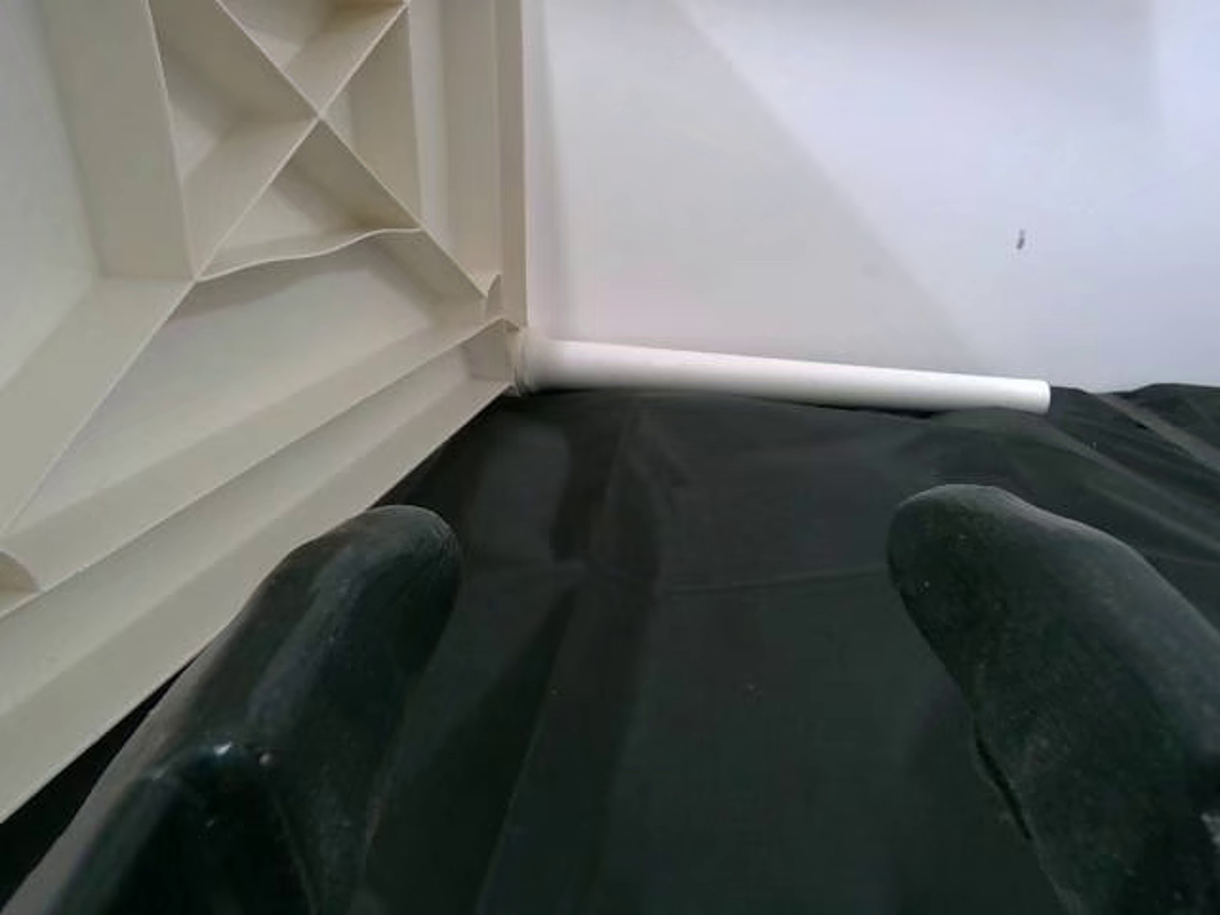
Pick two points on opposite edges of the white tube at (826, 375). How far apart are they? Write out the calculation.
Physical span ≈ 36.7 cm
Edges: (519, 359), (1048, 387)
Apparent span = √((1048 − 519)² + (387 − 359)²) = 530 px
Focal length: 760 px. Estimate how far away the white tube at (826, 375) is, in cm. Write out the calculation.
Distance = focal length × physical span ÷ apparent span = 760 × 36.7 ÷ 530 = 52.6 cm
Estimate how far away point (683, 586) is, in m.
0.294
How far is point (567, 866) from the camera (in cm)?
17.5
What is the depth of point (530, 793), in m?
0.196
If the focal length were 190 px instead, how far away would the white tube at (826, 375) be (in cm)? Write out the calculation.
Distance = focal length × physical span ÷ apparent span = 190 × 36.7 ÷ 530 = 13.2 cm
